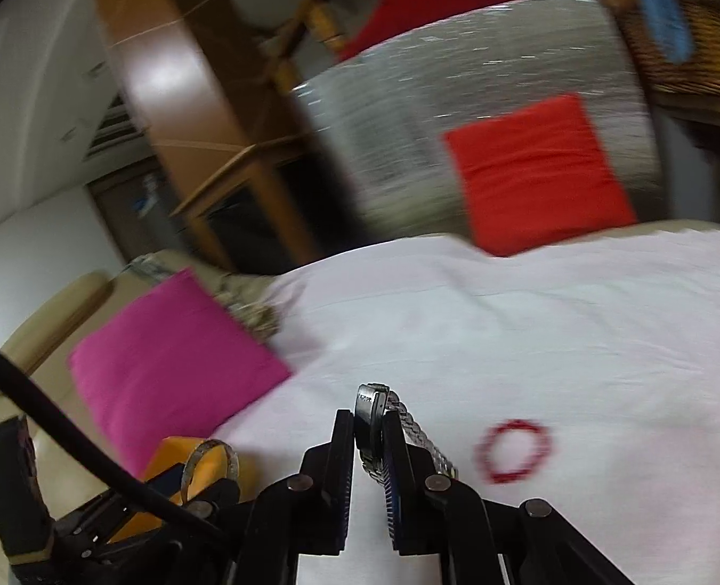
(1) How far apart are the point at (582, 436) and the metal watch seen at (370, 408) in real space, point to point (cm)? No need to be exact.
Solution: About 22 centimeters apart.
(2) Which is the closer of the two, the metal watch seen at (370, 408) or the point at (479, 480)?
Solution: The metal watch seen at (370, 408) sits closer.
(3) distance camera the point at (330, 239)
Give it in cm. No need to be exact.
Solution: The camera is 103 centimeters from the point at (330, 239).
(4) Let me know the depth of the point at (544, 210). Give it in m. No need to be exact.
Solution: I'd estimate 0.62 meters.
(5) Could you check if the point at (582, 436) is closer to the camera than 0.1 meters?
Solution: no
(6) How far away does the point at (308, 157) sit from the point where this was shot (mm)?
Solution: I'd say 1002 millimeters.
